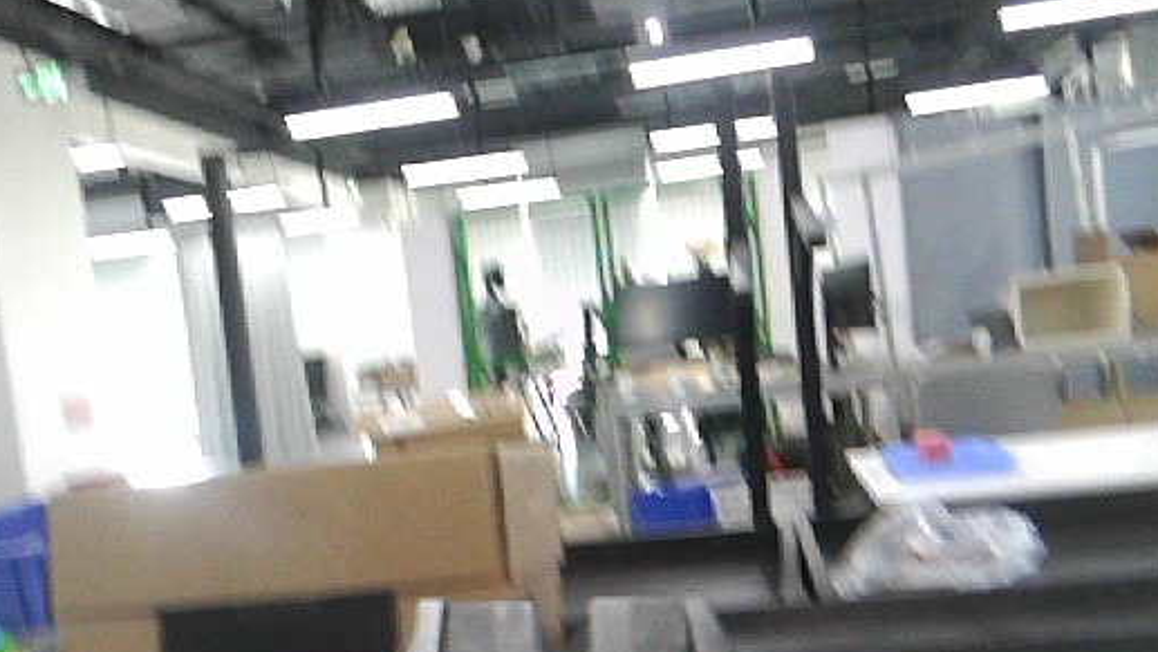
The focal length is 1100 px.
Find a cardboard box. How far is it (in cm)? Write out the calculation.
Position in the image: (458, 527)
Edges: (54, 608), (561, 547)
Span in pixels = sqrt((561 - 54)^2 + (608 - 547)^2) = 511 px
Real span ≈ 51.1 cm
Depth = focal length * real span / span in pixels = 1100 * 51.1 / 511 = 110.0 cm
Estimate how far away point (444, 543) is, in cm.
104.8
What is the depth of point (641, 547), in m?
1.80
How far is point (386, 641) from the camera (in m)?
1.06
